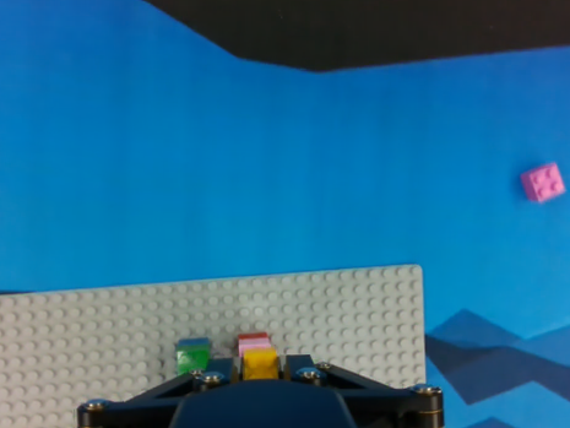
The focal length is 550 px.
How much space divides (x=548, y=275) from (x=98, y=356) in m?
0.253

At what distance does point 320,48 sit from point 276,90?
0.032 meters

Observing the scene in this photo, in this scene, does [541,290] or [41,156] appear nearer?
[41,156]

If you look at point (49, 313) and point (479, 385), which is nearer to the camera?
point (49, 313)

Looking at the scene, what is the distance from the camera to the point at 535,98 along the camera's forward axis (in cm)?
31.1

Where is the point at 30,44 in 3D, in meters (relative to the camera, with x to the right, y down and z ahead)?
(-0.127, -0.084, 0.274)

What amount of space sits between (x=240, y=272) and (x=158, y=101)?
0.328ft

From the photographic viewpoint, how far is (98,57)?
279 mm

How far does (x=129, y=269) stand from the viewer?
0.290 meters

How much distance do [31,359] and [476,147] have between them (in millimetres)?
263

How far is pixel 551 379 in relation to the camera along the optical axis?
12.87 inches

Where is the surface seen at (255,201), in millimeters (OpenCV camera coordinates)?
(-16, -7, 295)

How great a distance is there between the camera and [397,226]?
307 mm

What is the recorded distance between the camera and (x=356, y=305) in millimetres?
304

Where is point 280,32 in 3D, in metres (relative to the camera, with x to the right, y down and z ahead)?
(-0.003, -0.094, 0.290)

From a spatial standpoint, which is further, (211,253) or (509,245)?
(509,245)

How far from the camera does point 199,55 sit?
0.285 meters

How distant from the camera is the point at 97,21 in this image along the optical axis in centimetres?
27.7

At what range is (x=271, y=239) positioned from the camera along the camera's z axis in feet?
0.978

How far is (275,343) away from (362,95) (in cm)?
14.2

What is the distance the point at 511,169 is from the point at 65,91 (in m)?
0.242
